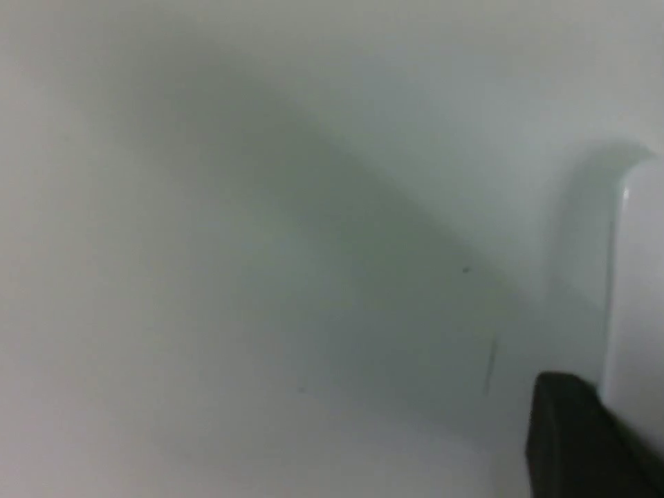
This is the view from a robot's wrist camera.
depth reading for the surface at (274, 339) (inches) = 5.0
3D distance between the surface at (44, 230) and the surface at (96, 128) (inches) = 0.9
the surface at (44, 230) camera distance (inches) = 4.8
depth of the surface at (454, 59) (inches) = 4.1
proximity winner the surface at (96, 128) vs the surface at (117, 425) = surface at (96, 128)
the surface at (460, 274) distance to camera (inches) = 4.7
range to the surface at (145, 465) (inches) = 5.4
